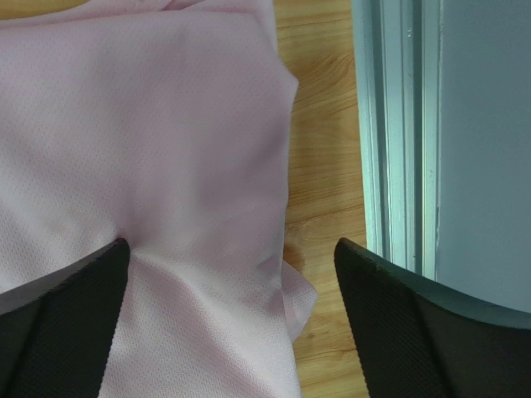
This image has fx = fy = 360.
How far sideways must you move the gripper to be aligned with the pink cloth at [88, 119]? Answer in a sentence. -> Centering the tool tip on the pink cloth at [88, 119] calls for a sideways translation of 6.0 cm left.
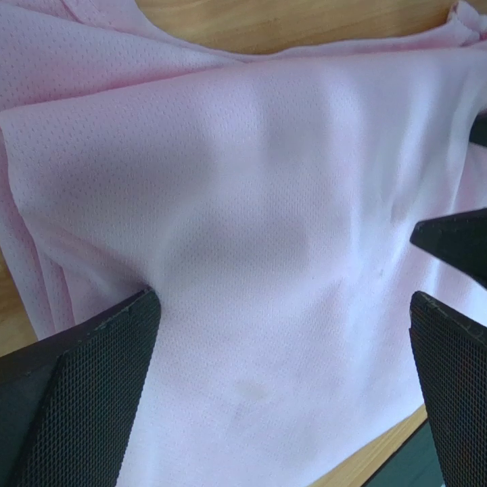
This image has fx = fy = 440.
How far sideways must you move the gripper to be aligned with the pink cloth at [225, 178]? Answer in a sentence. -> Centering the tool tip on the pink cloth at [225, 178] calls for a sideways translation of 1.9 cm left.
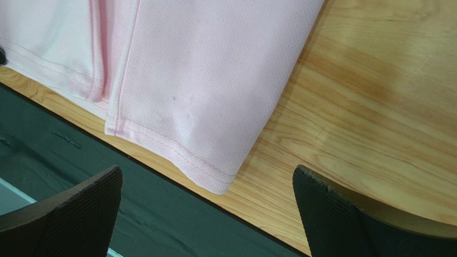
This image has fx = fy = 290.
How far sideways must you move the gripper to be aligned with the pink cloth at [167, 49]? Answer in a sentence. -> Centering the tool tip on the pink cloth at [167, 49] calls for a sideways translation of 2.7 cm left.
